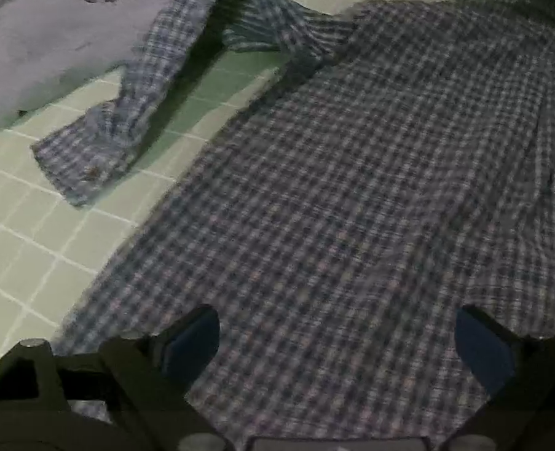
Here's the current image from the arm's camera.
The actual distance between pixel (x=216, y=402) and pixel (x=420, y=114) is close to 0.269 m.
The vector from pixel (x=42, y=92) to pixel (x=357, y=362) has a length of 0.400 m.
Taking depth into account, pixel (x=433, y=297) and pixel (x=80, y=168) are 0.296 m apart.
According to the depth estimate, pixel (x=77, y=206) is 0.339 m from the camera.
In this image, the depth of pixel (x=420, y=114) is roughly 0.356 m.
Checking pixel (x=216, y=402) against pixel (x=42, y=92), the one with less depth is pixel (x=216, y=402).
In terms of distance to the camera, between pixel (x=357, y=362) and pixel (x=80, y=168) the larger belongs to pixel (x=80, y=168).
